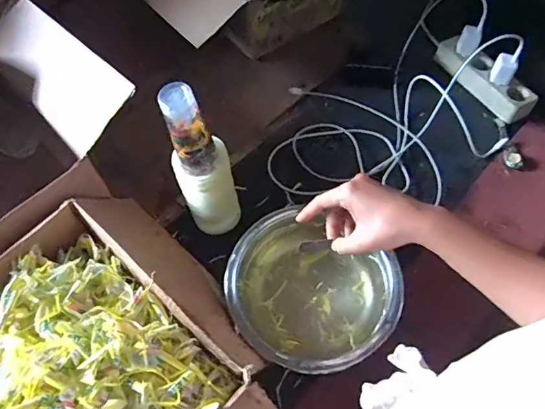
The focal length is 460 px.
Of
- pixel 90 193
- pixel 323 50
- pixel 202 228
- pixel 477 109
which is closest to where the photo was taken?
pixel 90 193

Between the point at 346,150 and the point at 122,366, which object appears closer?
the point at 122,366

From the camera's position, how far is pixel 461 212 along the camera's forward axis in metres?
0.73

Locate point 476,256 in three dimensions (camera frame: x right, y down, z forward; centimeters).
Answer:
(18.3, 4.7, 41.5)

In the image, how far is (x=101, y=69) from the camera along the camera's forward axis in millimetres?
661

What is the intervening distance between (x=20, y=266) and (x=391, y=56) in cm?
82.4

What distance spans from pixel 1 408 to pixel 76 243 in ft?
0.71

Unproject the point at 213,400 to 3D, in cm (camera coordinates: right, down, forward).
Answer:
(-6.4, 21.1, 49.7)

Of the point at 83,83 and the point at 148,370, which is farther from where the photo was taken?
the point at 83,83

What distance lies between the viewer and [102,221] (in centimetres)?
61.6

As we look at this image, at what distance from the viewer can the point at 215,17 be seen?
32.24 inches

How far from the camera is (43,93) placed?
69.0 cm

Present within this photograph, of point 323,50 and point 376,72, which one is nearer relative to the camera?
point 376,72

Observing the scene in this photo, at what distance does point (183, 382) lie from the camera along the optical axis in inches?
19.67

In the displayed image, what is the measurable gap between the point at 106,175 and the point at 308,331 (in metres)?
0.41

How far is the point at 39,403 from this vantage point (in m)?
0.47

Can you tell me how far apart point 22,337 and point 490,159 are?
2.387 ft

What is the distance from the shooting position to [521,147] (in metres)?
0.79

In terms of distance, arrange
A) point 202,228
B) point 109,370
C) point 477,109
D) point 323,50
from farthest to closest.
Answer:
point 323,50
point 477,109
point 202,228
point 109,370

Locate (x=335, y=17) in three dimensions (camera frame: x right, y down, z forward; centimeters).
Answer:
(13.1, -38.9, 96.0)

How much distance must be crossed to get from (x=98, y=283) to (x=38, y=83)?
33.7 cm

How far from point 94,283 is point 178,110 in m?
0.24

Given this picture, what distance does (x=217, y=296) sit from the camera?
2.036 feet
